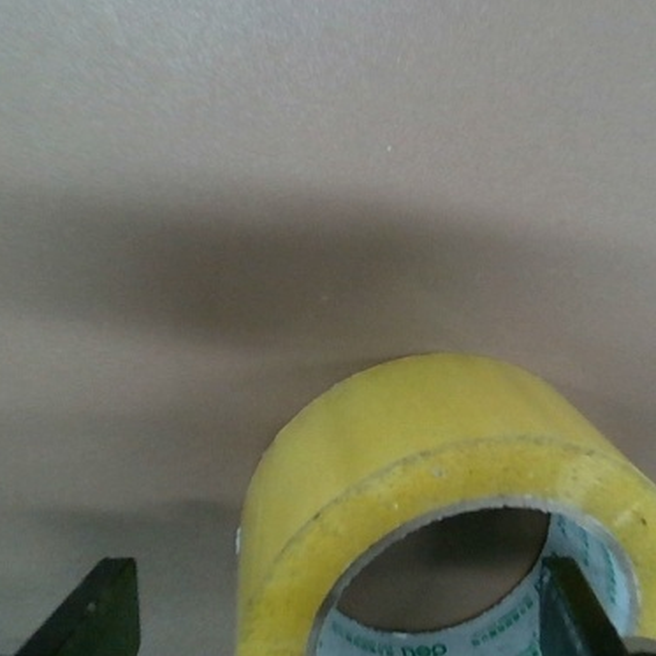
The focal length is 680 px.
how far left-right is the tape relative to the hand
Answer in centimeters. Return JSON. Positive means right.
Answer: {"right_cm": 1.9}
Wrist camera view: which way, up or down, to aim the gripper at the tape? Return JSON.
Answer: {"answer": "up"}
